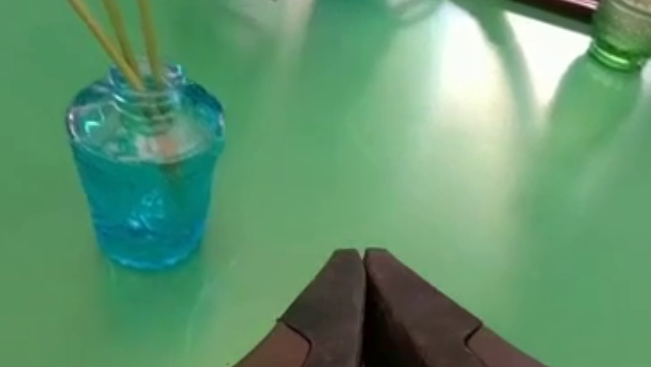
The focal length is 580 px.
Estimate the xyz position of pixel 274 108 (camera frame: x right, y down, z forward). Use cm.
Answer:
(-3.7, -5.4, 41.6)

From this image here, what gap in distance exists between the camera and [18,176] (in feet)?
1.051

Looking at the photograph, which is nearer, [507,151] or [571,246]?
[571,246]

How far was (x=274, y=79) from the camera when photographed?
44.2 centimetres

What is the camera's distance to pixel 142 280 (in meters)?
0.286

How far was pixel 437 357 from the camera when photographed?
67mm

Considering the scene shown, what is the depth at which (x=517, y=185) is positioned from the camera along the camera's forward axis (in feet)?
1.316

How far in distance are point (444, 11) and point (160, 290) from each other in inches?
16.96

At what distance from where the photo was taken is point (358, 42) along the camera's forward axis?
0.513 m

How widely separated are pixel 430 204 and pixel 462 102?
13.2 cm

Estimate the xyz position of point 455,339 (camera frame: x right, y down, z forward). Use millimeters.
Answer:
(16, 19, 72)

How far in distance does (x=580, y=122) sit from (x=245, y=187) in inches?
11.34

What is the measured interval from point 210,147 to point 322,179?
0.124 meters

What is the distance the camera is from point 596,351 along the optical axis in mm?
308

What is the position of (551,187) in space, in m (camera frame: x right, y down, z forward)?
(0.155, 0.002, 0.406)

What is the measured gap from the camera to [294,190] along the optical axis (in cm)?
35.5

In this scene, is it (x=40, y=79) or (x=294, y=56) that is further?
(x=294, y=56)

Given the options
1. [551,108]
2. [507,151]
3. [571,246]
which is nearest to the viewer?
[571,246]

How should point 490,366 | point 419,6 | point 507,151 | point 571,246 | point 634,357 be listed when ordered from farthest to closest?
point 419,6
point 507,151
point 571,246
point 634,357
point 490,366

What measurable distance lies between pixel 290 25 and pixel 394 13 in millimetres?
115

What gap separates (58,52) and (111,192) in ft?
0.724

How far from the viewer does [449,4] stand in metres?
0.607
